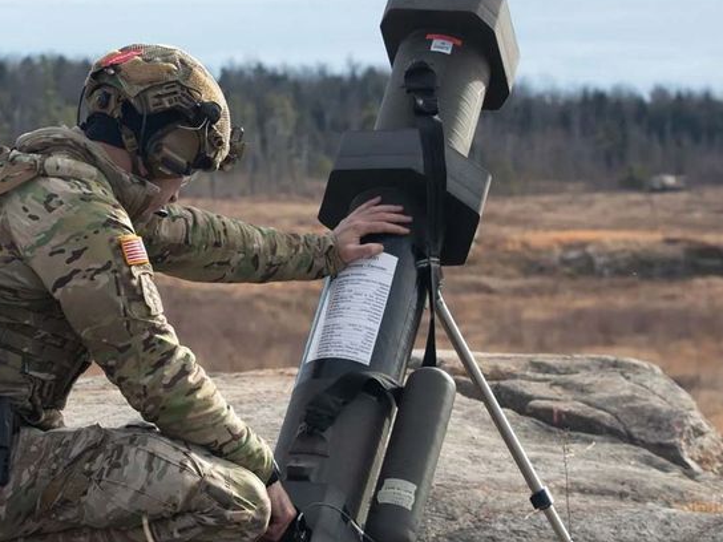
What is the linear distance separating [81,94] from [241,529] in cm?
148

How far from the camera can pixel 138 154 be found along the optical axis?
5.04 meters

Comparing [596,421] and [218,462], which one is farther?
[596,421]

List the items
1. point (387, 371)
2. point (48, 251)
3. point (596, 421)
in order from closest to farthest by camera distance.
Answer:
1. point (48, 251)
2. point (387, 371)
3. point (596, 421)

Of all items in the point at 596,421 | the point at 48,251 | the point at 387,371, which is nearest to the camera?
the point at 48,251

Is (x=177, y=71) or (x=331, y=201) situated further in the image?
(x=331, y=201)

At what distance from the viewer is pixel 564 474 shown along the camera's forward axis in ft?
27.7

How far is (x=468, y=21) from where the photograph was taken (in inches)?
257

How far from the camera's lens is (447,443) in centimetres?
881

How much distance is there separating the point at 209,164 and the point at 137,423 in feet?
2.92

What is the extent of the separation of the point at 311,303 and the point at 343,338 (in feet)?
143

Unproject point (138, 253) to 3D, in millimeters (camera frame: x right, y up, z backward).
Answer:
(-663, 53, -4710)

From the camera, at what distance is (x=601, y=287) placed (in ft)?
210

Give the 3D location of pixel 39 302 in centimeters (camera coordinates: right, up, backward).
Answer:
(-99, -10, -488)

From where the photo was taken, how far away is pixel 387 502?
550cm

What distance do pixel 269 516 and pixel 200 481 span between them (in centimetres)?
29

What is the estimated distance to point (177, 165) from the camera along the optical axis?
16.6ft

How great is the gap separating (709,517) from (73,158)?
3.92 m

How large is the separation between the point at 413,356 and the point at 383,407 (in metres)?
6.06

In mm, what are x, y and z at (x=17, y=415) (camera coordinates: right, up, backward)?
(-1090, -458, -5020)

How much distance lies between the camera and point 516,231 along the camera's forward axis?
79.6m

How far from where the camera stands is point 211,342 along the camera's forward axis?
126 feet
